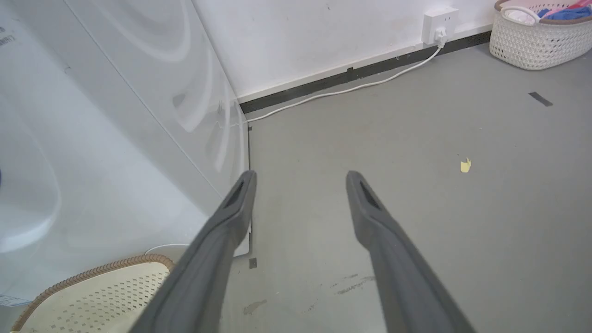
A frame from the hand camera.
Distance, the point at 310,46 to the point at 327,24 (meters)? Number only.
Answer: 0.077
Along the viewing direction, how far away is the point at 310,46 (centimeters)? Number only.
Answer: 69.7
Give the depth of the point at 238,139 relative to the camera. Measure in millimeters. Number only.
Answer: 622
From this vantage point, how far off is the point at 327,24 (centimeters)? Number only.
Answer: 66.4
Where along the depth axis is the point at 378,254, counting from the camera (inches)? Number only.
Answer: 3.0
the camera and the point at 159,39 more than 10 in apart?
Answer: Yes
